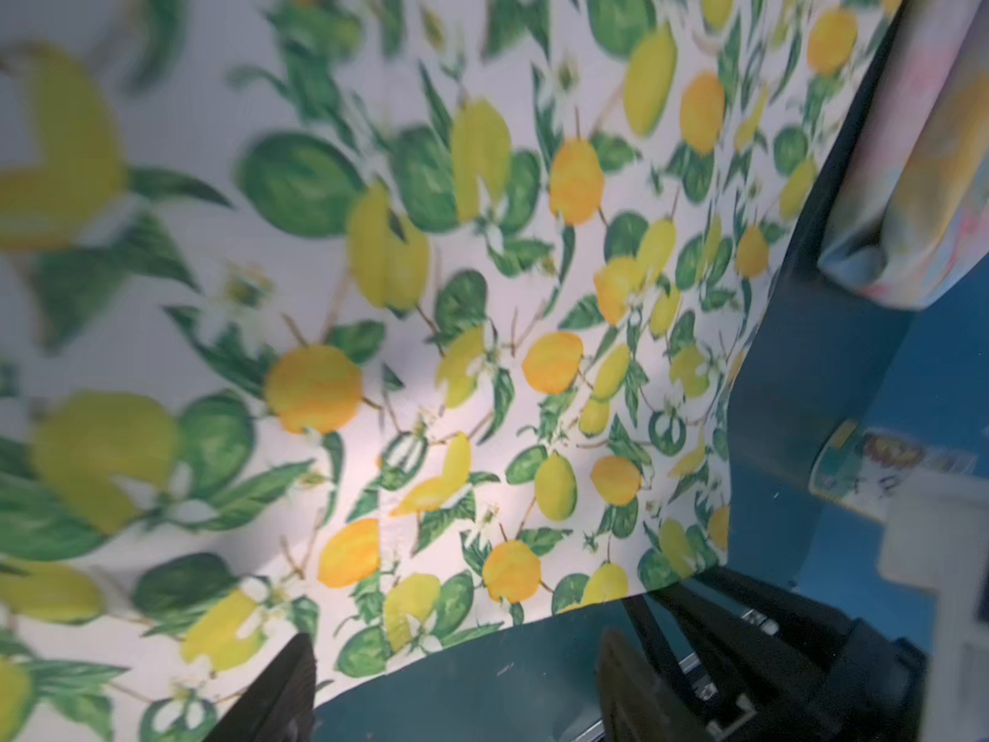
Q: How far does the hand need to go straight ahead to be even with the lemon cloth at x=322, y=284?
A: 0.034 m
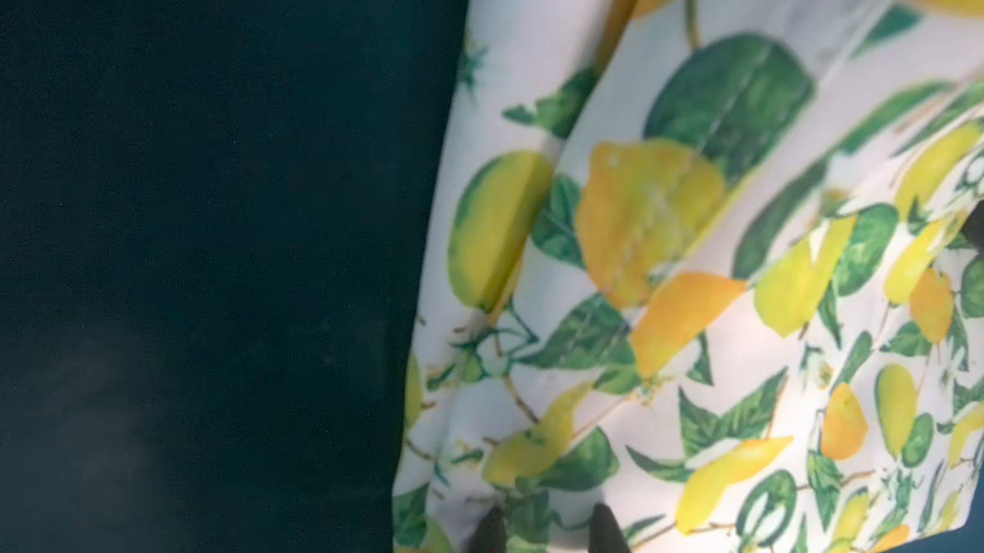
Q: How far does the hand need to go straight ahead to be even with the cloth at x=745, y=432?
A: 0.010 m
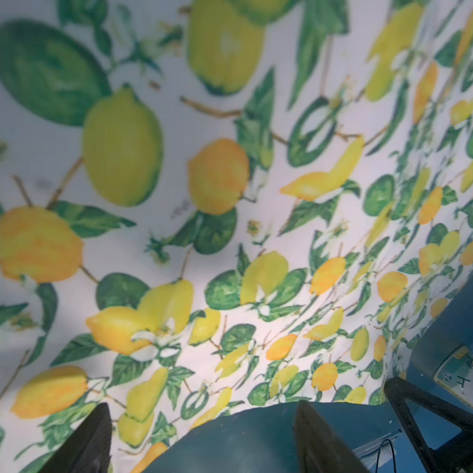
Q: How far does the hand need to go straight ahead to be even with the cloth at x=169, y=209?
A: 0.021 m
